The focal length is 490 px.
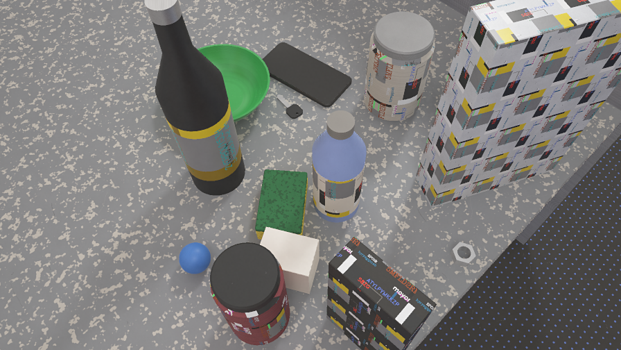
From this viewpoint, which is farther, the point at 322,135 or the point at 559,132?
the point at 559,132

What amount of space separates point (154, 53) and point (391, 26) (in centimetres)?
41.2

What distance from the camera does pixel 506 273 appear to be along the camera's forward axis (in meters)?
1.354

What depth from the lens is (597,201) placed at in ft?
4.801

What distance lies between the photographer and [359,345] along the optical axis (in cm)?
56.9

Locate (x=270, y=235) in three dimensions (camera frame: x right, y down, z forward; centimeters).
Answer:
(-4.7, 7.1, 58.6)

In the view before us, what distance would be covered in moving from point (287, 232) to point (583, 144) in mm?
462

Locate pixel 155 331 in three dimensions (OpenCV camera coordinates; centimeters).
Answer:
(-18.6, 18.8, 59.2)

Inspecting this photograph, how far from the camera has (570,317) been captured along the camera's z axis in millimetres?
1288

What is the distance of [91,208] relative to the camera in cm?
68.1

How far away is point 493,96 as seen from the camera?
0.483m

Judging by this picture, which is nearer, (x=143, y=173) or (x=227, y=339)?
(x=227, y=339)

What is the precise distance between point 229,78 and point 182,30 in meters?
0.321

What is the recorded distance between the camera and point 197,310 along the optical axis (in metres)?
0.605

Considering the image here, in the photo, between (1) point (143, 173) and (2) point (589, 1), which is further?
(1) point (143, 173)

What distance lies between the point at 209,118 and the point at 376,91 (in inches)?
10.41

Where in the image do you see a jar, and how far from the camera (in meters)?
[398, 64], 0.644 meters

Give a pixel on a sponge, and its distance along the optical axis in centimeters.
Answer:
(282, 201), 64.5 centimeters

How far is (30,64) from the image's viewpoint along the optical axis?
82.5 cm

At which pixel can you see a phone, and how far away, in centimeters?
[306, 74], 79.1 centimeters

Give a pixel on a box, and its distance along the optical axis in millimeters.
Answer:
(519,92), 493 millimeters
